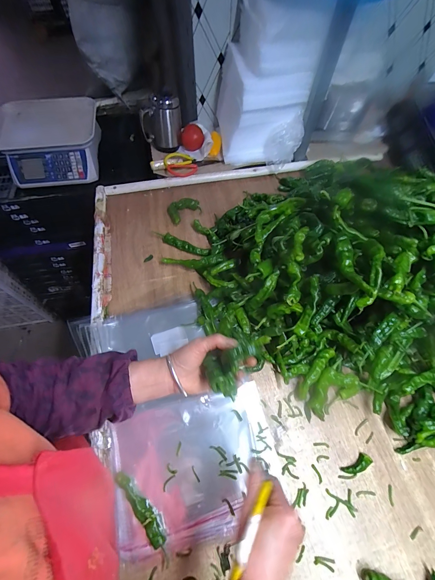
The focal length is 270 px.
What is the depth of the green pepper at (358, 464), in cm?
46.1
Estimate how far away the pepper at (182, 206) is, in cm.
72.1
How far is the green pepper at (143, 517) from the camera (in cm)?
42.1
